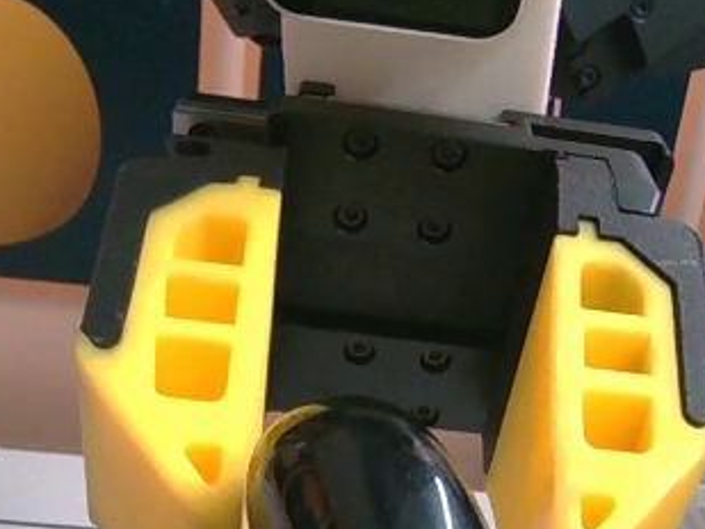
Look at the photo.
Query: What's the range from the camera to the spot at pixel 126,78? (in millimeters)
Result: 666
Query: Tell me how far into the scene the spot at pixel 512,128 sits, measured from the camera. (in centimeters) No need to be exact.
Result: 17
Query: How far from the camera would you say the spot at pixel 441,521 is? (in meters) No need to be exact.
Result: 0.08
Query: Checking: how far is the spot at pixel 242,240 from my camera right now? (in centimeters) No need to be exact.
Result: 15
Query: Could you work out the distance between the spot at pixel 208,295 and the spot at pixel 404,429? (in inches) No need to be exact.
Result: 2
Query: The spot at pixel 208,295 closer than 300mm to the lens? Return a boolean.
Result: true
